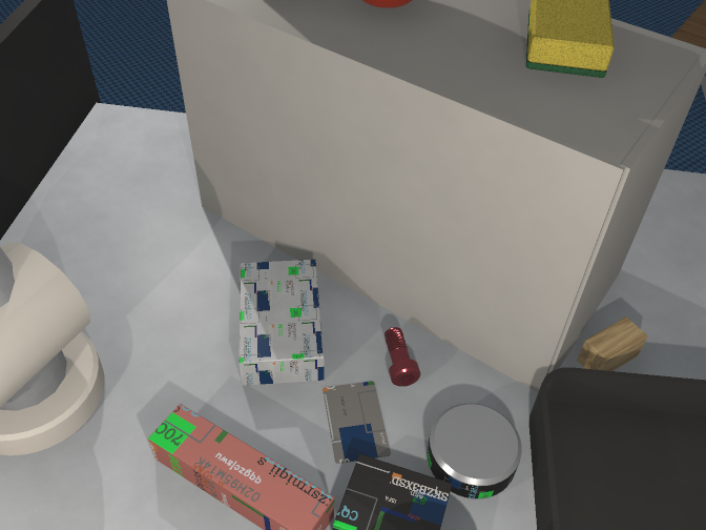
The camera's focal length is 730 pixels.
For pixel <704, 368> versus the box at <239, 474>, the deeper object is pixel <704, 368>.
The block at <613, 346> appears at a camera distance of 29.4 inches.
Relative to pixel <356, 61>, pixel <69, 350> is further back by 4.1 inches.
The vector from the box at <239, 474> to pixel <704, 368> has a length of 19.6 inches.
Measured in 3D, the distance from the block at <613, 346> to the card at <355, 422> is 10.8 inches.
As the crow flies, pixel <643, 490> to pixel <356, 61> is 18.5 inches.
The bolt at <400, 360> sits 29.0 inches from the camera.
The depth at the card at <355, 422> is 28.4 inches.
